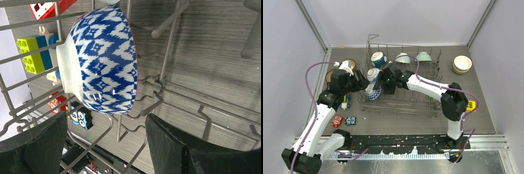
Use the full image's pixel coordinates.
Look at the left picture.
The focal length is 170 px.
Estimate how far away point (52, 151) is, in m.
0.110
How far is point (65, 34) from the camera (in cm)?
31.7
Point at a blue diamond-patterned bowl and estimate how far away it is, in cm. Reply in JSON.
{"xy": [102, 59], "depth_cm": 13.2}
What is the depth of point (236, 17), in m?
0.157
